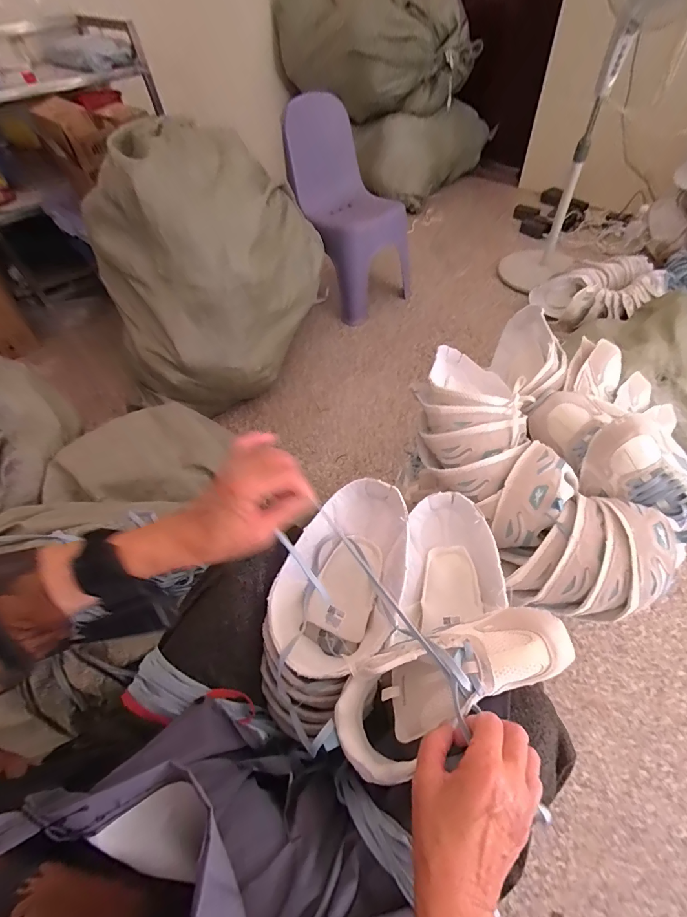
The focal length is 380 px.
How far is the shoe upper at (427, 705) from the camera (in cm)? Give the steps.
Edges: (345, 756), (549, 613)
Physical size ≈ 23.5 cm
Size in pixels = √((549 − 345)² + (756 − 613)²) = 249 px
Distance from the camera = focal length × physical size ÷ size in pixels = 380 × 23.5 ÷ 249 = 35.9 cm
